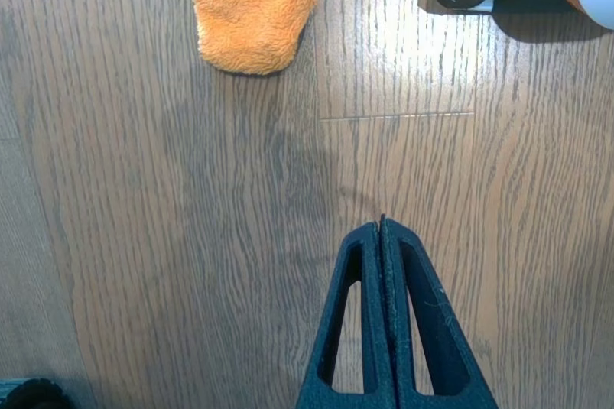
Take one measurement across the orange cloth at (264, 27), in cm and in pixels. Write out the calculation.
Real span ≈ 7.9 cm
Edge pixels: (197, 27), (302, 27)
Span in the image = 302 − 197 = 105 px
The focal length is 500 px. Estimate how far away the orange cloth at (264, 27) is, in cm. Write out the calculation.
Depth = focal length × real span / span in the image = 500 × 7.9 / 105 = 37.6 cm
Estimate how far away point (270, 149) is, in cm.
41.7
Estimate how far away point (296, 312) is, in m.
0.471
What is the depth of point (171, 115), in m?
0.408
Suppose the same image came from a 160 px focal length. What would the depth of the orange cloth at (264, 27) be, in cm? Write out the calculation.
Depth = focal length × real span / span in the image = 160 × 7.9 / 105 = 12.0 cm
